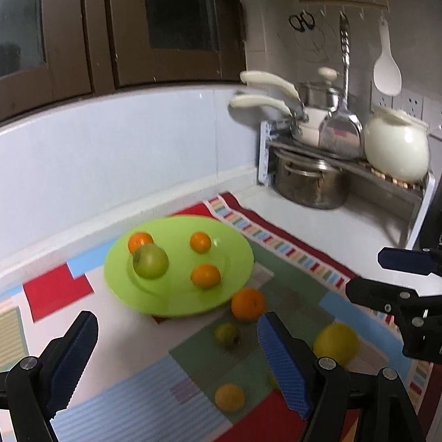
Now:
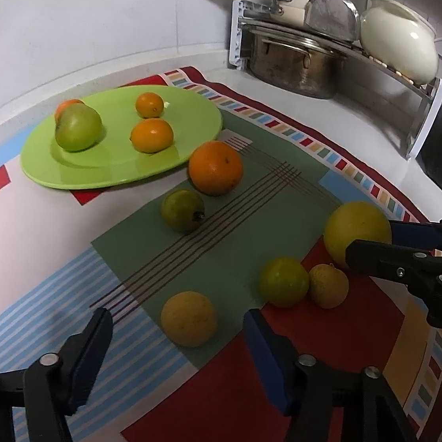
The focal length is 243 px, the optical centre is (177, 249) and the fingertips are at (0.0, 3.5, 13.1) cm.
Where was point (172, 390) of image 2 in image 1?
[218, 436]
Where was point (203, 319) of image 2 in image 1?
[237, 397]
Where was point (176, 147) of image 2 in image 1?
[221, 284]
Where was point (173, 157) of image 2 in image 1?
[220, 293]
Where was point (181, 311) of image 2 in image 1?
[225, 394]
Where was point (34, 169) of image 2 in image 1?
[118, 290]
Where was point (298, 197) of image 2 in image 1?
[302, 319]
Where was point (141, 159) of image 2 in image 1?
[198, 294]
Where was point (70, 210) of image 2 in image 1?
[149, 326]
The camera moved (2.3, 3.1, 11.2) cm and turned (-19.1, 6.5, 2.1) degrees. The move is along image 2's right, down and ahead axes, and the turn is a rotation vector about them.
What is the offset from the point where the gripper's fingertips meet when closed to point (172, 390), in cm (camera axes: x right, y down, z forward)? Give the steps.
Match in image 1: (218, 436)
Lens distortion: too large to triangulate
Depth ≈ 11.2 cm
Right of the camera ≈ -0.3 cm
Down from the camera ≈ 7.4 cm
From the fingertips = (right, down, depth) − fingertips = (-0.3, 7.4, 11.2) − (0.0, 3.5, 13.1) = (-0.3, 3.9, -1.9) cm
Between the fingers? no
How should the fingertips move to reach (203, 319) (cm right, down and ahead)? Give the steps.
Match in image 1: (237, 397)
Lens distortion: too large to triangulate
Depth ≈ 11.4 cm
Right of the camera = (x − centre x) × depth ÷ focal length = (203 − 177) × 11.4 ÷ 243 = 1.2 cm
Down from the camera = (y − centre y) × depth ÷ focal length = (319 − 249) × 11.4 ÷ 243 = 3.3 cm
From the fingertips = (right, down, depth) − fingertips = (1.2, 3.3, 11.4) − (0.0, 3.5, 13.1) = (1.2, -0.2, -1.7) cm
Between the fingers? yes
